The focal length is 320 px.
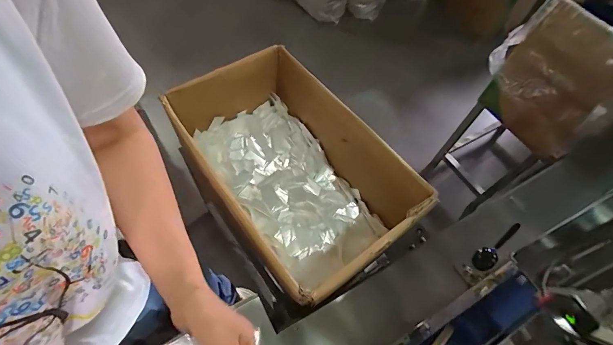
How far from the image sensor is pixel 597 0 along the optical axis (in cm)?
120.4

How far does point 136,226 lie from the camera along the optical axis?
1.106 ft

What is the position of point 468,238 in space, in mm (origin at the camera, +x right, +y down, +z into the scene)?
(300, 122, 595)

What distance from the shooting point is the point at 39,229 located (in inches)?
7.34

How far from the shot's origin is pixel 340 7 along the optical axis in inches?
85.73

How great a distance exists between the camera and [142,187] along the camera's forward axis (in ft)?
1.123

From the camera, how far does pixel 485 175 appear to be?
5.586 feet

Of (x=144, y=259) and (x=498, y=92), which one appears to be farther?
(x=498, y=92)

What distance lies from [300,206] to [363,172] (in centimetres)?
16.7

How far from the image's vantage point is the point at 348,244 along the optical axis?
0.762m

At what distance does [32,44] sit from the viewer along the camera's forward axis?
7.13 inches

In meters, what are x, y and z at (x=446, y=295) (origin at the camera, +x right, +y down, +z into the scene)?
(0.235, 0.207, 0.539)

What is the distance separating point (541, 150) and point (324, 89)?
811 millimetres

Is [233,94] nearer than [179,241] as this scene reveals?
No

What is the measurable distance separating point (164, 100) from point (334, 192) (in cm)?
44.3

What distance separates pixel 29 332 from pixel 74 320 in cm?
7.6

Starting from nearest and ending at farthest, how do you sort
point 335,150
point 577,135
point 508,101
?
point 335,150, point 577,135, point 508,101

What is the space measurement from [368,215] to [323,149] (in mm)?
205

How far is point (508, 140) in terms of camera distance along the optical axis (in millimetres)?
1814

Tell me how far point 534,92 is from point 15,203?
47.55 inches

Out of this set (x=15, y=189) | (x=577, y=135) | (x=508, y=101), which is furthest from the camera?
(x=508, y=101)

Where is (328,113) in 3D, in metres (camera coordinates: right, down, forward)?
(0.048, -0.130, 0.695)
